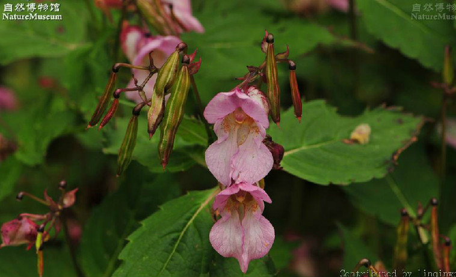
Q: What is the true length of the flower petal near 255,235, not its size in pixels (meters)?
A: 0.020 m
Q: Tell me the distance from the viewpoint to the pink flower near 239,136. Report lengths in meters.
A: 0.211 m
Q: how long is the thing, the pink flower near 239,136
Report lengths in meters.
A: 0.026 m
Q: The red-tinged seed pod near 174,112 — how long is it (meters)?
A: 0.031 m
